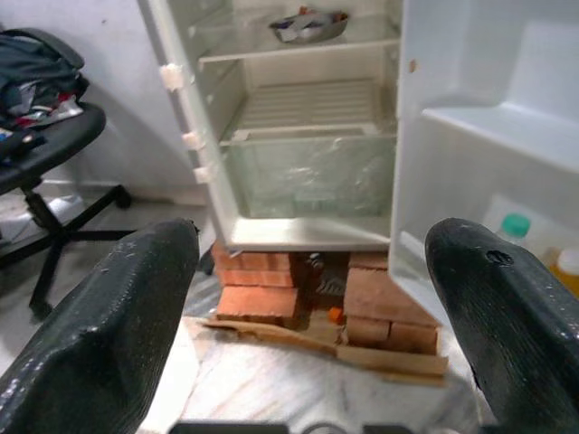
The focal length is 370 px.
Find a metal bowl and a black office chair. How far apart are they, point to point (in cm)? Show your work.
Metal bowl: at (308, 25), depth ≈ 66.6 cm
Black office chair: at (44, 153), depth ≈ 94.1 cm
Gap across the image ≈ 68.5 cm
Depth gap = 94.1 − 66.6 = 27.5 cm
Total distance = √(gap across the image² + depth gap²) = √(68.5² + 27.5²) = 73.8 cm
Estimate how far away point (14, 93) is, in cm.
95.1
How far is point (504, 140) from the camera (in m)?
0.40
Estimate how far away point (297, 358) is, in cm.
90.4
